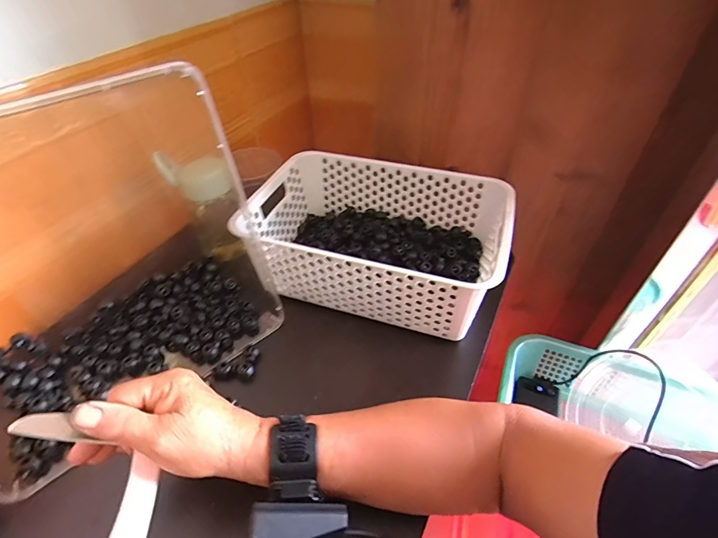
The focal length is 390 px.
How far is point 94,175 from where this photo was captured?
1.597 ft

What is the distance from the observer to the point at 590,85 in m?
0.427

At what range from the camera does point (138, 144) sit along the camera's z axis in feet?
1.695

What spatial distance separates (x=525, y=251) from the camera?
2.511 ft

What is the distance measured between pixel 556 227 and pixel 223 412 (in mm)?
643

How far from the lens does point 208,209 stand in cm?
51.8

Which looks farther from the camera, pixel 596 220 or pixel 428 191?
pixel 596 220

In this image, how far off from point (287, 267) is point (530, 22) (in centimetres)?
41.7

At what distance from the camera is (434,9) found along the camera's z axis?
480 mm

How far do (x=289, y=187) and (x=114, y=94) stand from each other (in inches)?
9.29

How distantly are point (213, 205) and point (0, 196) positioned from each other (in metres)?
0.216

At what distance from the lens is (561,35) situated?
1.444ft

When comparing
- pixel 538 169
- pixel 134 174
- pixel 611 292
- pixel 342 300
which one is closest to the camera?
pixel 342 300

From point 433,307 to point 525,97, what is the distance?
1.073ft

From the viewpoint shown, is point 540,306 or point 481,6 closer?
point 481,6

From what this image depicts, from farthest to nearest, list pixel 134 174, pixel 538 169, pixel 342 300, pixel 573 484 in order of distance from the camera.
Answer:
pixel 538 169 → pixel 134 174 → pixel 342 300 → pixel 573 484

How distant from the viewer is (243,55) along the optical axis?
0.658 m

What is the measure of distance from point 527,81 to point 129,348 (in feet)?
1.986

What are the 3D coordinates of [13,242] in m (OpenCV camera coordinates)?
(-0.390, -0.030, 0.434)

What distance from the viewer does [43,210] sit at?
45.4 cm

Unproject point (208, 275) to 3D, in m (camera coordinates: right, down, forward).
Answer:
(-0.200, 0.008, 0.511)

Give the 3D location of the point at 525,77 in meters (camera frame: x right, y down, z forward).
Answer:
(0.221, -0.255, 0.512)

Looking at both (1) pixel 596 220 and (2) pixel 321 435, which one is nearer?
(2) pixel 321 435
